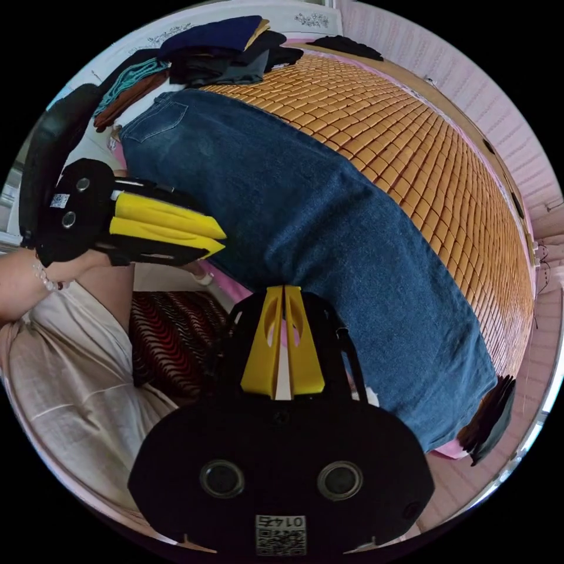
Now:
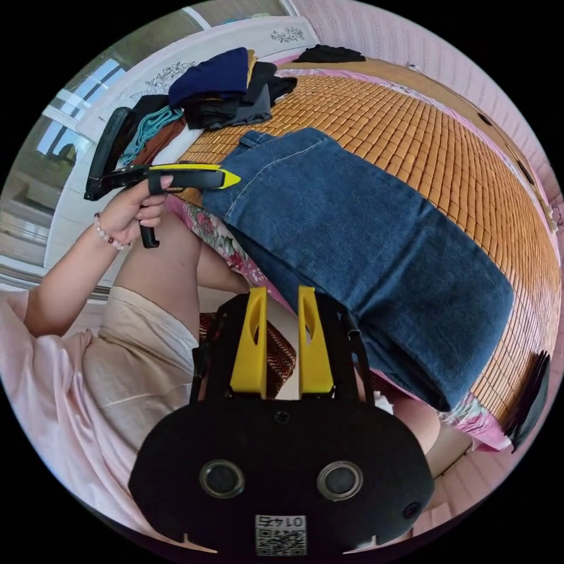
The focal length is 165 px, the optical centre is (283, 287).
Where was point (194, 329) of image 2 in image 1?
[122, 316]
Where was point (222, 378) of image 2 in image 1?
on the gripper
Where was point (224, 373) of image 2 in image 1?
on the gripper
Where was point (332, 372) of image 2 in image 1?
on the gripper
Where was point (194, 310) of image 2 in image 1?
[125, 292]
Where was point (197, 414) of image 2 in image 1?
on the gripper
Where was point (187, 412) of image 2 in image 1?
on the gripper
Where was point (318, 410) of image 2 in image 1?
on the gripper
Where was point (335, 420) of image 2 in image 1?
on the gripper
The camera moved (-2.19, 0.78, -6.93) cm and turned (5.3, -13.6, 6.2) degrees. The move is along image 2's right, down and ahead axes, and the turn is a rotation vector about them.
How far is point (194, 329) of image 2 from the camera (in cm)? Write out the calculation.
In image 1: (122, 316)
Lens distortion: too large to triangulate
Depth by eye ≈ 32.1 cm
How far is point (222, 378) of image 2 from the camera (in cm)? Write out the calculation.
In image 1: it moves with the camera, so can't triangulate
Depth by eye ≈ 6.0 cm
